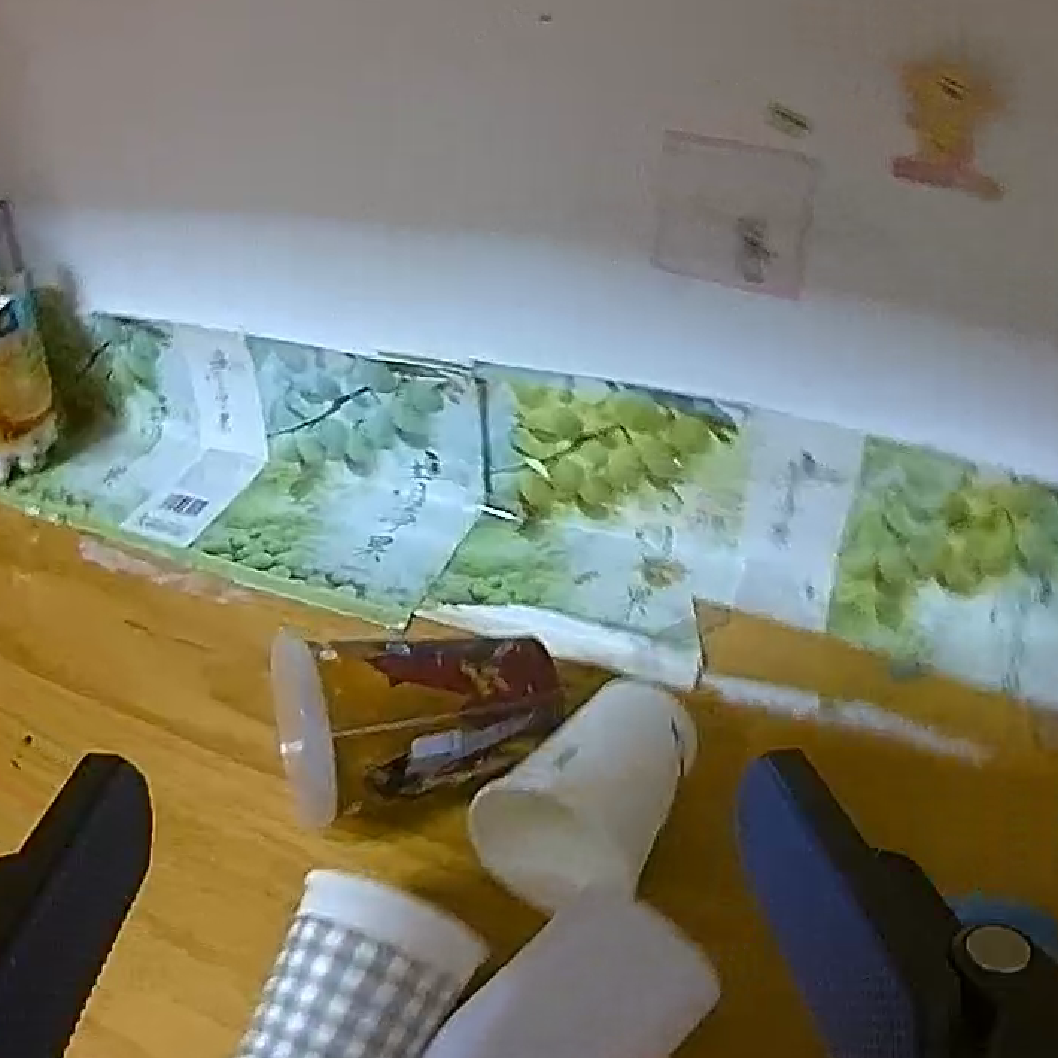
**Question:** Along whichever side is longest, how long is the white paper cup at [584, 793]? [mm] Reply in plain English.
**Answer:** Physically, the white paper cup at [584, 793] is about 101 mm in length.

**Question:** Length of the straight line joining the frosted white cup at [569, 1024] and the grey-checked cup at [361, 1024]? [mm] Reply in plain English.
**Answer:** The Euclidean distance from the frosted white cup at [569, 1024] to the grey-checked cup at [361, 1024] measures 67 mm.

